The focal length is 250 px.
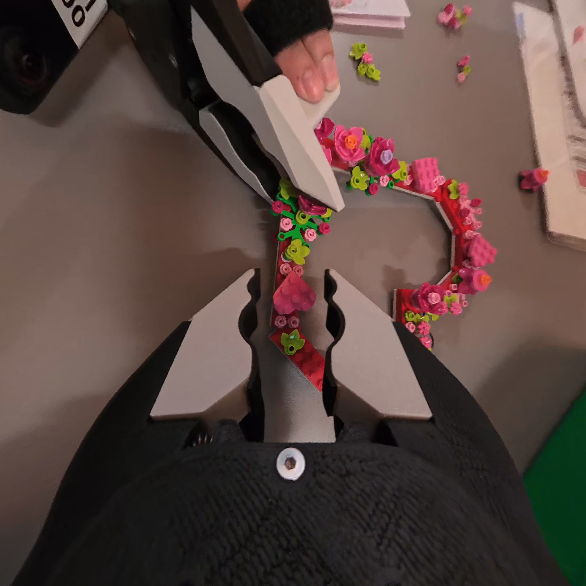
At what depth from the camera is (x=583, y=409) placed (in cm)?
20.5

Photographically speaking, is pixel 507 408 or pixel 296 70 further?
pixel 507 408

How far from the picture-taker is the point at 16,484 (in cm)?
12.8

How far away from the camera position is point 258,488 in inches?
1.83

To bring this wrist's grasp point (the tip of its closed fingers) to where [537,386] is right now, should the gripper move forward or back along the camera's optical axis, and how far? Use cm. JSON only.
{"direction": "forward", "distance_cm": 5.7}

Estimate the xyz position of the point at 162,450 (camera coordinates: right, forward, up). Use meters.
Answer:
(-0.030, 0.056, -0.036)

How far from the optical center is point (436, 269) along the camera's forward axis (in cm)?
20.6

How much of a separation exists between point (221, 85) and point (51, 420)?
0.647 feet

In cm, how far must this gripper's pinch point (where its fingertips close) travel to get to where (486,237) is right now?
19.3

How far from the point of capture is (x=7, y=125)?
153 millimetres

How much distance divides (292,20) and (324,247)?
0.389 ft

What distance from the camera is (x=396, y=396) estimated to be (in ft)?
0.220

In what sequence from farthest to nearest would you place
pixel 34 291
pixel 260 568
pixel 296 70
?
pixel 34 291 > pixel 296 70 > pixel 260 568

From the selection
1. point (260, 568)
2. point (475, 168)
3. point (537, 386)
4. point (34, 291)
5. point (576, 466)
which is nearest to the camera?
point (260, 568)

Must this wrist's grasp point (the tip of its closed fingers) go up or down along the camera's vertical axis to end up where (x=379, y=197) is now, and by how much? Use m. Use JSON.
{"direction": "up", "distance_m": 0.066}

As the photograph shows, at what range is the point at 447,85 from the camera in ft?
0.788

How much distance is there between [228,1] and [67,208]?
0.471 ft

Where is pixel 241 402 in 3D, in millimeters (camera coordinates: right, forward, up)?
(-15, 71, -31)

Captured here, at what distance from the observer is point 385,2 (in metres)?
0.234

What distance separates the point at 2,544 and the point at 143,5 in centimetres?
27.2

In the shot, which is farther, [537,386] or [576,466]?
[537,386]

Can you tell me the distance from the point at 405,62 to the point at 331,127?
0.173 meters

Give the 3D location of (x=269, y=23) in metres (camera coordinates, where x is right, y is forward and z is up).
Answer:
(-0.010, 0.104, 0.114)

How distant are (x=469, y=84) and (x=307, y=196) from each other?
0.259 m

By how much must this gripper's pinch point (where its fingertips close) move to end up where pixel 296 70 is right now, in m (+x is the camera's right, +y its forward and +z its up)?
(0.002, -0.037, 0.092)

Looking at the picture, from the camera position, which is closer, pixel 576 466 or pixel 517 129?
pixel 576 466

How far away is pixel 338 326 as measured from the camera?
100 millimetres
